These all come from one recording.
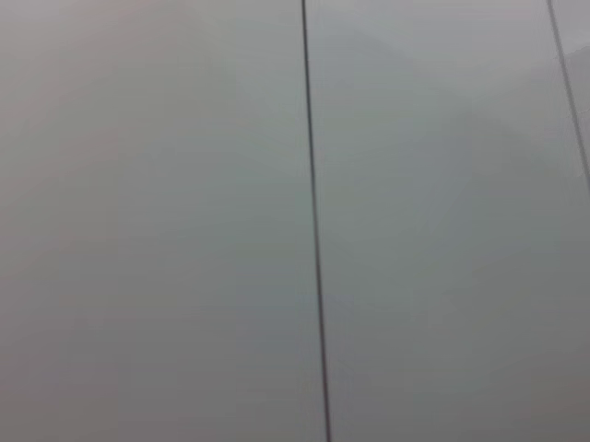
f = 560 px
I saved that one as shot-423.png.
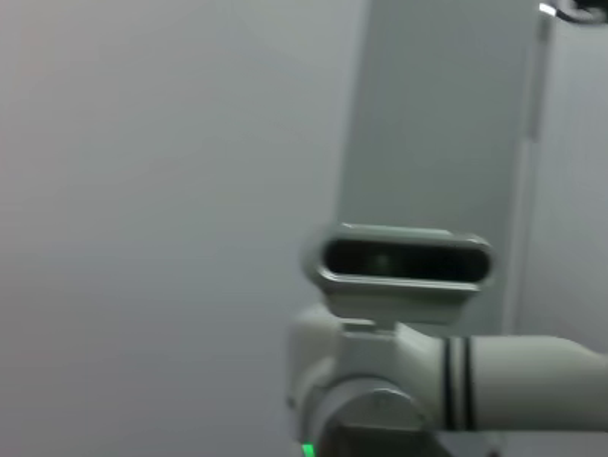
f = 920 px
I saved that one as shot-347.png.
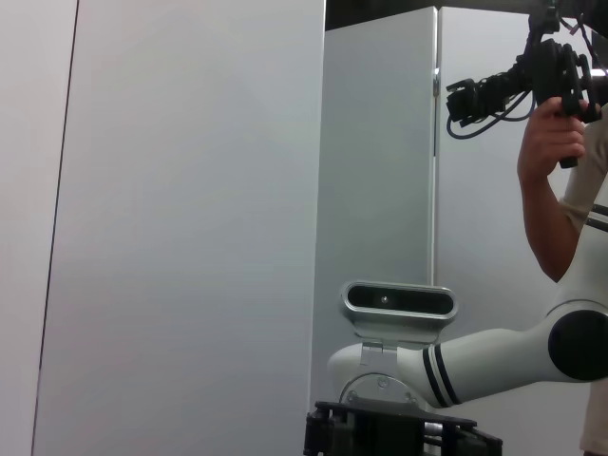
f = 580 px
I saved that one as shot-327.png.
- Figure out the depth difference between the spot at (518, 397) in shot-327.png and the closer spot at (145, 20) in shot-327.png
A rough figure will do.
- approximately 44 centimetres
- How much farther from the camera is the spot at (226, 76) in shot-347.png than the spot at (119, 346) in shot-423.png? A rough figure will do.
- 34 centimetres
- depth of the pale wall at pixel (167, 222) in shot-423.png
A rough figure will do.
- approximately 57 centimetres
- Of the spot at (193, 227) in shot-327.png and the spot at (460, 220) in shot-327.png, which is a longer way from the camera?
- the spot at (460, 220) in shot-327.png
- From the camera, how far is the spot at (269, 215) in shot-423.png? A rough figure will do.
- approximately 61 centimetres
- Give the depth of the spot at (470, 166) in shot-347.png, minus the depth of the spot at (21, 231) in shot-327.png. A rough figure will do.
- 67 centimetres
